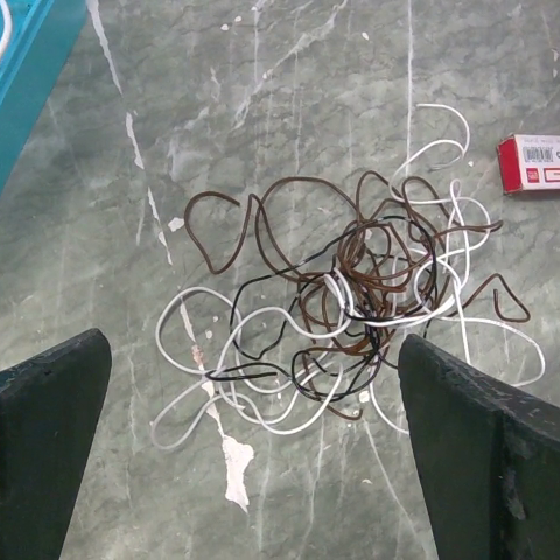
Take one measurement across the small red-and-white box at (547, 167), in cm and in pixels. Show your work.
Actual size ~ 3.7 cm
Opposite edges: (546, 136), (549, 190)
Size in the image = sqrt((549 - 546)**2 + (190 - 136)**2) = 54 px
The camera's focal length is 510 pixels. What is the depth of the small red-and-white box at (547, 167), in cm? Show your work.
Depth = focal length * actual size / size in the image = 510 * 3.7 / 54 = 34.9 cm
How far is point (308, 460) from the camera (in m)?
0.27
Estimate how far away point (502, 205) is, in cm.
33.9
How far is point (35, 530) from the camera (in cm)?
10.4
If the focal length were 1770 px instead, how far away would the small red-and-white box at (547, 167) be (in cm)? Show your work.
Depth = focal length * actual size / size in the image = 1770 * 3.7 / 54 = 121.3 cm
